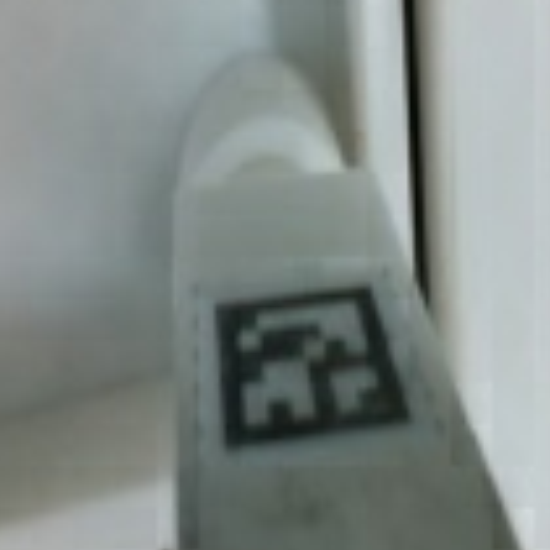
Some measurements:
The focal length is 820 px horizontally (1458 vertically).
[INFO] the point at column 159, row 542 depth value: 15.3 cm
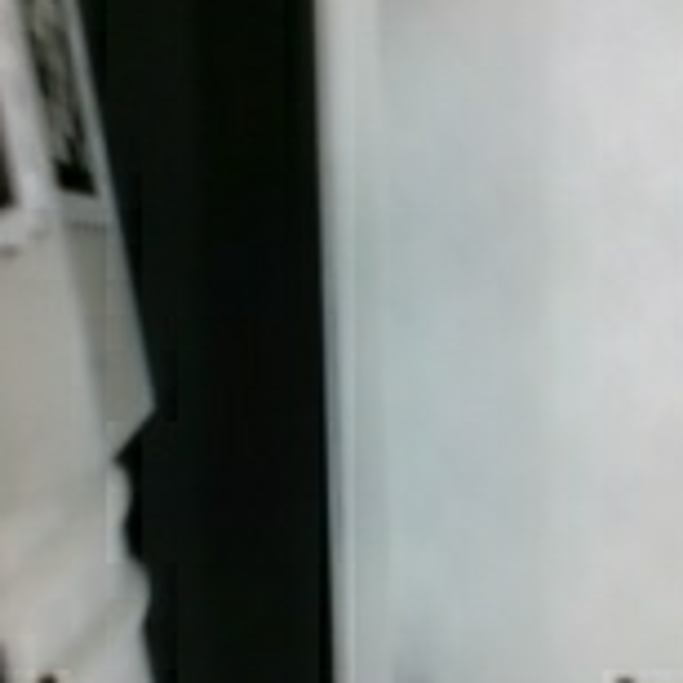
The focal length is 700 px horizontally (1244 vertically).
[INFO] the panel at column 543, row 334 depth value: 12.2 cm
